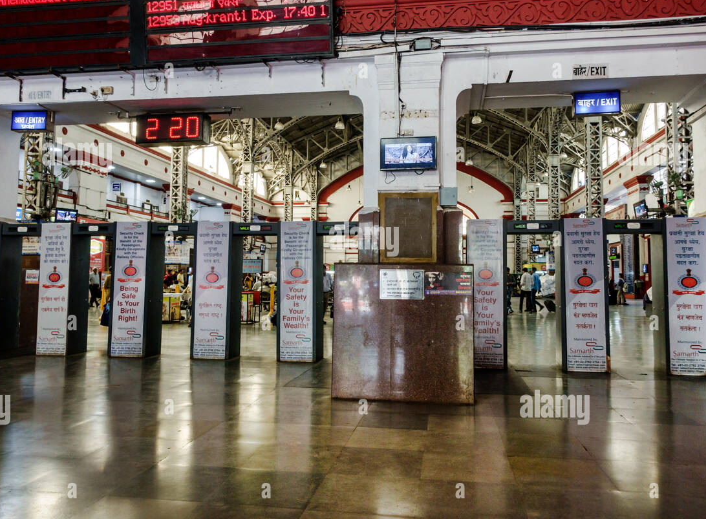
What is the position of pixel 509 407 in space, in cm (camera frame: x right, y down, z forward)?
(168, 159, 498)

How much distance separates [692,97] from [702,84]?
43 cm

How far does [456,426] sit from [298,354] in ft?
12.9

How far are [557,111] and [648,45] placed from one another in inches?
629

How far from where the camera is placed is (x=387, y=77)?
272 inches

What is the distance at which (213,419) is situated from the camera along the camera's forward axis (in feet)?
14.9

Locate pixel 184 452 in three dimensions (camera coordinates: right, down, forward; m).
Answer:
(-1.30, 1.49, 3.64)

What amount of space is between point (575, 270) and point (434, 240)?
2.55 metres

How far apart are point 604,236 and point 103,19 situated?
324 inches

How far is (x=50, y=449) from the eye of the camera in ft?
12.2

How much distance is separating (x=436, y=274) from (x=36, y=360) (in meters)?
6.79

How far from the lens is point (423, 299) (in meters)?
5.24

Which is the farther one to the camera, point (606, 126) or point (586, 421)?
point (606, 126)

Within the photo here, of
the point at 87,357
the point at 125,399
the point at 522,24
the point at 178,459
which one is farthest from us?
the point at 87,357

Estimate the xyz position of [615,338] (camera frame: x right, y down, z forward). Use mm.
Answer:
(5957, 1790, 10488)

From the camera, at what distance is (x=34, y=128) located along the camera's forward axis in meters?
8.26

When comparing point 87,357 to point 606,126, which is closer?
point 87,357

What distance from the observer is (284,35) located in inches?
267

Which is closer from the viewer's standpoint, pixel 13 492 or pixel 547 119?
pixel 13 492

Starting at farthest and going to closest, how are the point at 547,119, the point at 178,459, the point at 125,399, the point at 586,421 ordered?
the point at 547,119
the point at 125,399
the point at 586,421
the point at 178,459

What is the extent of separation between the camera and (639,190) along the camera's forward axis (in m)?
20.1

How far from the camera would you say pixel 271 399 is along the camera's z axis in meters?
5.31

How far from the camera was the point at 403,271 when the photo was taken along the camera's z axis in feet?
17.4
